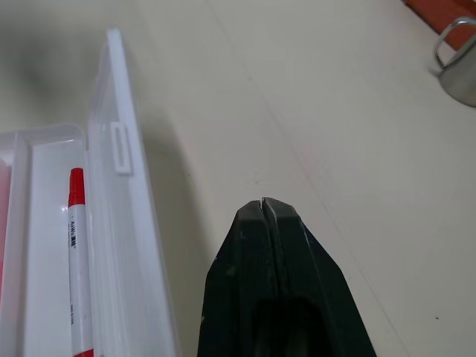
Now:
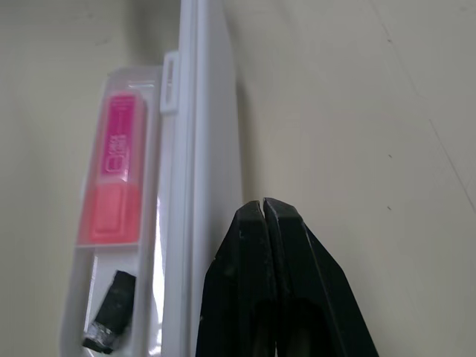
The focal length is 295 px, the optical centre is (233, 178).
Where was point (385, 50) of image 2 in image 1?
[246, 89]
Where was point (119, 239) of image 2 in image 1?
out of view
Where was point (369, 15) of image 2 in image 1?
[228, 60]
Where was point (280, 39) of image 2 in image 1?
[148, 90]
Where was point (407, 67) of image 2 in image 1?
[266, 100]
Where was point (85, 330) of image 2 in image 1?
out of view
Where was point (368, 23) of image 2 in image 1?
[228, 67]
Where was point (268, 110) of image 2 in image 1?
hidden
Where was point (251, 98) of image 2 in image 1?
hidden
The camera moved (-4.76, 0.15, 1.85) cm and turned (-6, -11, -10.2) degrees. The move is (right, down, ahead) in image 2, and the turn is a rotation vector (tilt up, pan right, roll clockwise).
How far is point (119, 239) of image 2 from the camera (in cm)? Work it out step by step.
Same point in image 1: out of view, so can't triangulate
Estimated depth ≈ 16.7 cm
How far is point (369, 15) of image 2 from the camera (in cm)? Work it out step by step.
Same point in image 1: (228, 60)
Lens distortion: small
With the camera's turn undone = (228, 60) rotated by (6, 11, 10.2) degrees = (312, 26)
Shift in x = 312 − 369 = -57 px
Pixels from centre = 312 − 233 = 79 px
Depth = (focal length × move right − pixels from centre × move ahead) ÷ shift = (295 × (-4.76) − 79 × 1.85) ÷ (-57) = (-1404.2 − 146.15) ÷ (-57) = -1550.35 ÷ (-57) = 27.2 cm
